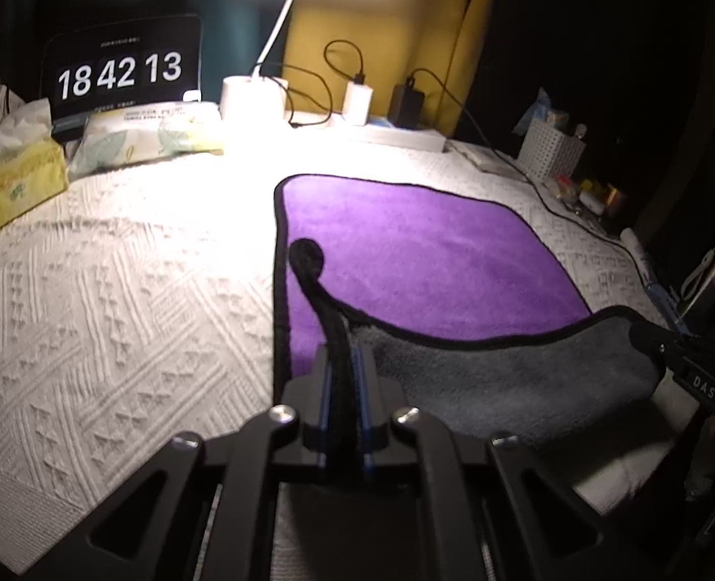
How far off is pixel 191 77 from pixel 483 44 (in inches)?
19.61

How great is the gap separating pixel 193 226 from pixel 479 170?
0.459 m

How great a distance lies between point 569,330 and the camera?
8.12 inches

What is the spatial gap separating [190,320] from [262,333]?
0.045 metres

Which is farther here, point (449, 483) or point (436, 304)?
point (436, 304)

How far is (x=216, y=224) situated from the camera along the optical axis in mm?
232

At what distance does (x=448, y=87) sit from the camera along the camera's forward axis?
45.9 centimetres

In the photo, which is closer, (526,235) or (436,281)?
(436,281)

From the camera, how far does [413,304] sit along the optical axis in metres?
0.217

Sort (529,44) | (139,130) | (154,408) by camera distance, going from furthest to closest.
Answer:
(529,44)
(139,130)
(154,408)

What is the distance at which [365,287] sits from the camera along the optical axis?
218 mm

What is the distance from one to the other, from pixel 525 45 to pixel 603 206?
1.192 feet

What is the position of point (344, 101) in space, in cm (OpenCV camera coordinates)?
(-1.9, -31.0, 44.7)

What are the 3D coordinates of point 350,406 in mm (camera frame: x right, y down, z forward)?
(-2, 41, 107)

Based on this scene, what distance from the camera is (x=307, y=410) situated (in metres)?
0.083

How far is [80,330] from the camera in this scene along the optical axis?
0.442 ft

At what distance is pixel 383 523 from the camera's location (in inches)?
4.51

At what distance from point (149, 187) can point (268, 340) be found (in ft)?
0.687

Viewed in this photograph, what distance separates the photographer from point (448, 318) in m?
0.215

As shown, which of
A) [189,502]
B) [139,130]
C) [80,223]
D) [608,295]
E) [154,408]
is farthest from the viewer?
[608,295]

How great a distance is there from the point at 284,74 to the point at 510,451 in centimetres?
52.7

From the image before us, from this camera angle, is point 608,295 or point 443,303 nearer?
point 443,303

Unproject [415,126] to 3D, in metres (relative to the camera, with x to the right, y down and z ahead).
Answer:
(0.100, -0.272, 0.464)
